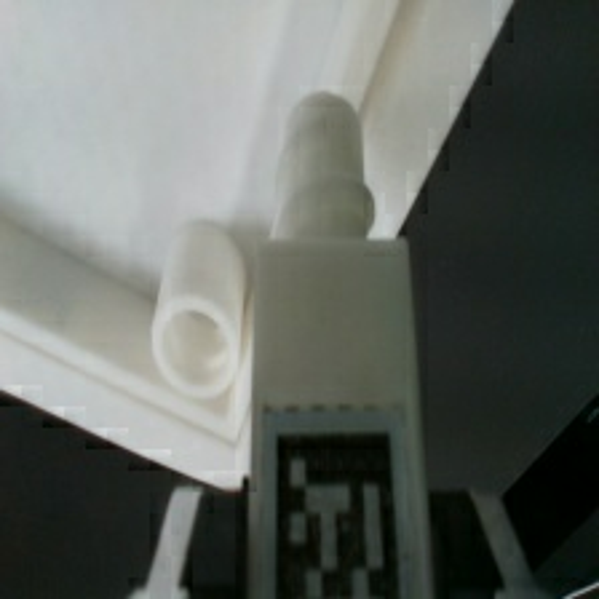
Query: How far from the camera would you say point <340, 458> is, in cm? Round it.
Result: 7 cm
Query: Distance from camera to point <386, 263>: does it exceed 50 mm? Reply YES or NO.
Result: YES
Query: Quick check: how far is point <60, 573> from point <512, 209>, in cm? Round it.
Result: 31 cm
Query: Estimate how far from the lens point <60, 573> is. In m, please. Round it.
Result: 0.29 m
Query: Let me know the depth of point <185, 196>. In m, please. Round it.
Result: 0.16 m
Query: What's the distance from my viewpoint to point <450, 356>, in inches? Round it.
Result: 8 in
